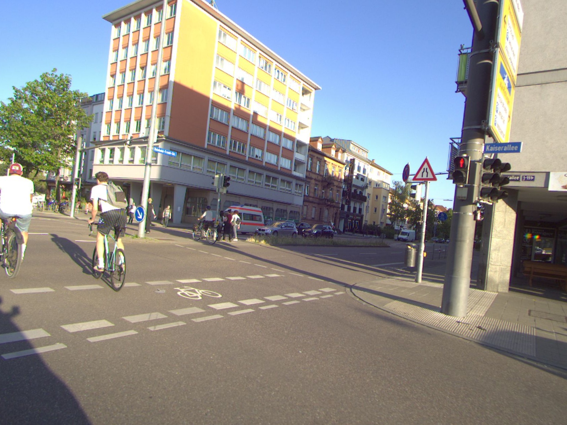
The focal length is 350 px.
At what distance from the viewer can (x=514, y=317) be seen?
23.9ft

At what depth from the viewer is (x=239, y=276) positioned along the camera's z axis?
29.6 ft

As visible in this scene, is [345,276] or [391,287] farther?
[345,276]

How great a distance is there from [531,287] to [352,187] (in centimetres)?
5867

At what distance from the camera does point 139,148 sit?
3779 cm

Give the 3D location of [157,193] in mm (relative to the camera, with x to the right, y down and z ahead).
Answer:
(-14087, -2003, 39856)

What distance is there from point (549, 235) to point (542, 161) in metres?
15.2

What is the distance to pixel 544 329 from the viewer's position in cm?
657

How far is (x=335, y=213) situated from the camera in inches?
2590

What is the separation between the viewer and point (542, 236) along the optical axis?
2144cm

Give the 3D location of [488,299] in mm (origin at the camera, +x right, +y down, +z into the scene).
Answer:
(5472, 2233, 9077)

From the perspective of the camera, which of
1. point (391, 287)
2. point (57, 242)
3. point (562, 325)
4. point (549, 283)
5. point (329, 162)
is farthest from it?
point (329, 162)

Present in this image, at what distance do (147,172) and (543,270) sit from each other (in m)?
34.0

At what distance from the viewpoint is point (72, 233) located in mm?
13582

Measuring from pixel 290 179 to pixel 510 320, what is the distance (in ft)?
151

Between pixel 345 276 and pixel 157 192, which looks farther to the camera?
pixel 157 192

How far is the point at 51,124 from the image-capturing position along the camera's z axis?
36770 mm

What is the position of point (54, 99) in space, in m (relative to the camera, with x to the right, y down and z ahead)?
(-22.89, -10.83, 36.26)

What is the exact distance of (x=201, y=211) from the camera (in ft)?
138

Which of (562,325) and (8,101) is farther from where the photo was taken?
(8,101)

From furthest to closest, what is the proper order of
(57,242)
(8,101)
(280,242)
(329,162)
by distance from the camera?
(329,162)
(8,101)
(280,242)
(57,242)

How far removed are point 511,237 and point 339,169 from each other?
55.8 meters

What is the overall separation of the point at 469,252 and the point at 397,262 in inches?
503
